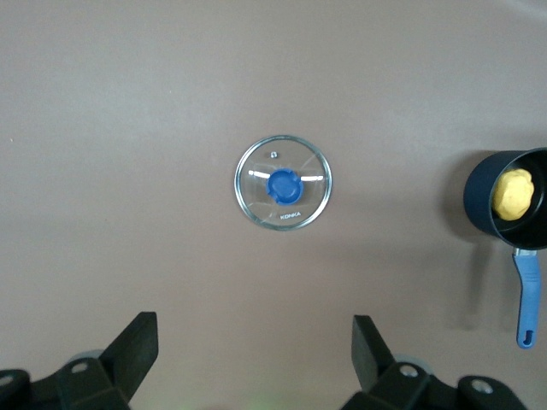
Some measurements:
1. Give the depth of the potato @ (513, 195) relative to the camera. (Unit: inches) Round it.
22 in
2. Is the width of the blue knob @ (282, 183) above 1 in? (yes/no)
yes
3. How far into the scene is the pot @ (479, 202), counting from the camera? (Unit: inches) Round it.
22 in
